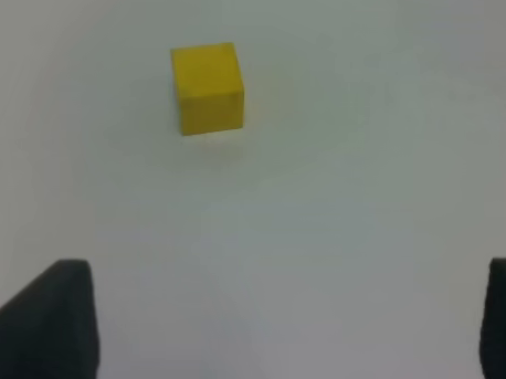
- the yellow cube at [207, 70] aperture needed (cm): 3.9
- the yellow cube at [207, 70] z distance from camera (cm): 40.8
